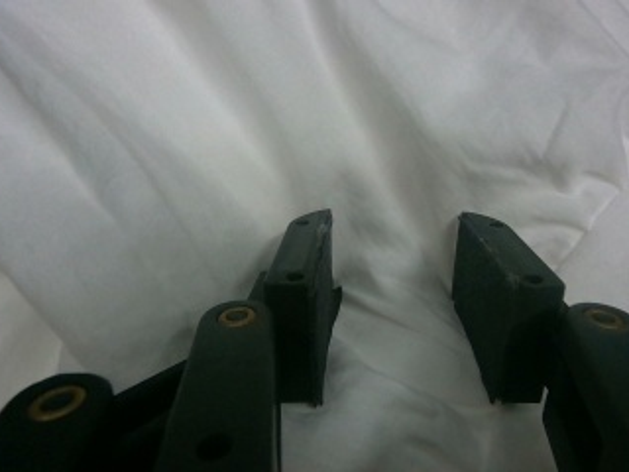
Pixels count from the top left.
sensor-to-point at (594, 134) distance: 14 cm
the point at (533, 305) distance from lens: 7 cm
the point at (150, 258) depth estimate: 10 cm
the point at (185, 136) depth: 12 cm
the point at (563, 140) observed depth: 13 cm
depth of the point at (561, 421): 7 cm
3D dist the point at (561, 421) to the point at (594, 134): 11 cm
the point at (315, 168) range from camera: 12 cm
